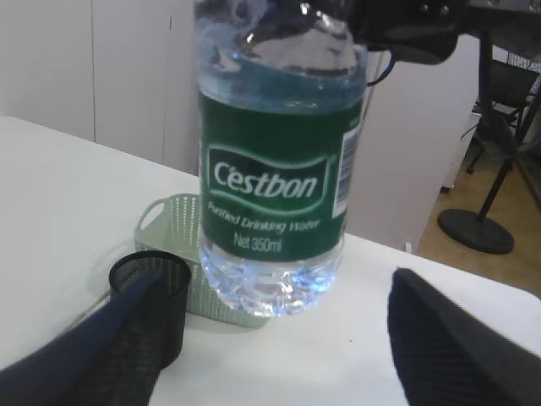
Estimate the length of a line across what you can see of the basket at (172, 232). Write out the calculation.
Physical size ≈ 19.1 cm
Edge pixels: (155, 202), (223, 321)
Size in the image = √((223 - 155)² + (321 - 202)²) = 137 px
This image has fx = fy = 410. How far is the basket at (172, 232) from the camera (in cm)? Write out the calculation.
Distance from the camera = focal length · physical size / size in the image = 410 · 19.1 / 137 = 57.2 cm
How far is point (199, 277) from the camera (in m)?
0.50
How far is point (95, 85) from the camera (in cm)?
125.6
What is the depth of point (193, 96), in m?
1.82
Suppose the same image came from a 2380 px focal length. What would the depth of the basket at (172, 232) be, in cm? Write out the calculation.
Distance from the camera = focal length · physical size / size in the image = 2380 · 19.1 / 137 = 331.8 cm
